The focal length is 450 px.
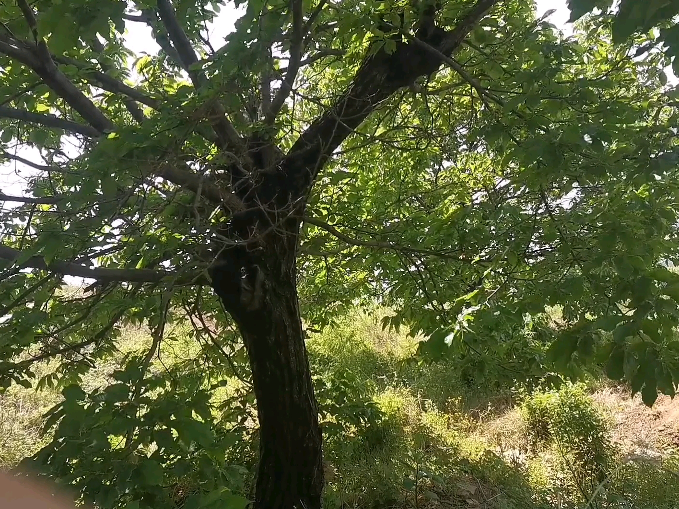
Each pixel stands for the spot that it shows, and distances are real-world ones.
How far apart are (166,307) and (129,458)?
0.71m

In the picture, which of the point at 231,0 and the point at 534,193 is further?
the point at 534,193

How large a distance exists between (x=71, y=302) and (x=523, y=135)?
245 cm

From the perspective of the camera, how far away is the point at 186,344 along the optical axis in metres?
3.28

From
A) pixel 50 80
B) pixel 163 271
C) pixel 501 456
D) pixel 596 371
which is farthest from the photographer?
pixel 501 456

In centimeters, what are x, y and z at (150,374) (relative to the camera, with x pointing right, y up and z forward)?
(-87, -55, 206)

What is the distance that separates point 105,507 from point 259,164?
1929 mm

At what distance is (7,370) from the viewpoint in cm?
201

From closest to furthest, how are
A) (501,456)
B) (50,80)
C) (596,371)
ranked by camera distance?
(50,80) → (596,371) → (501,456)

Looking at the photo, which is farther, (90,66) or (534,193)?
(534,193)

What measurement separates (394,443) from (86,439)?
4133mm

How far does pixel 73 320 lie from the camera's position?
8.04ft

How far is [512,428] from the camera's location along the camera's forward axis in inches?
213

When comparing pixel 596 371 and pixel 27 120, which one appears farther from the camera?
pixel 596 371

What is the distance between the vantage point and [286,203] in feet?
8.47

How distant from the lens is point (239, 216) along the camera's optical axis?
2526 mm

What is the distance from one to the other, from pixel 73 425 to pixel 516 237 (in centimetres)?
208

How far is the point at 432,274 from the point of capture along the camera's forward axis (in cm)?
275

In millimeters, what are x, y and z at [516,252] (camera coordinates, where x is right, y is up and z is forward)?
(820, 10, 2135)

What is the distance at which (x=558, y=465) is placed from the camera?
4434 mm

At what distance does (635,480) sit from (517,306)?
11.3 feet

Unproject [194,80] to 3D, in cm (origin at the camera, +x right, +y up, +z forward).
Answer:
(-65, 78, 203)

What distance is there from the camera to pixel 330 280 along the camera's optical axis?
388cm
